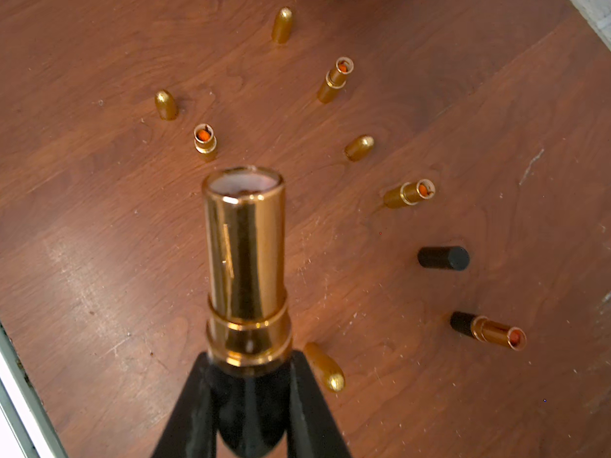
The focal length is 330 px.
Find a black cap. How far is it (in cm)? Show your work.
Location: (450, 256)
Opposite edges: (417, 258), (469, 258)
Size in the image = 469 − 417 = 52 px
Real size ≈ 4.6 cm
Distance = focal length × real size / size in the image = 330 × 4.6 / 52 = 29.2 cm
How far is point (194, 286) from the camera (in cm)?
30.9
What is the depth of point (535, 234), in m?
0.35
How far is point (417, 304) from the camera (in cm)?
32.4
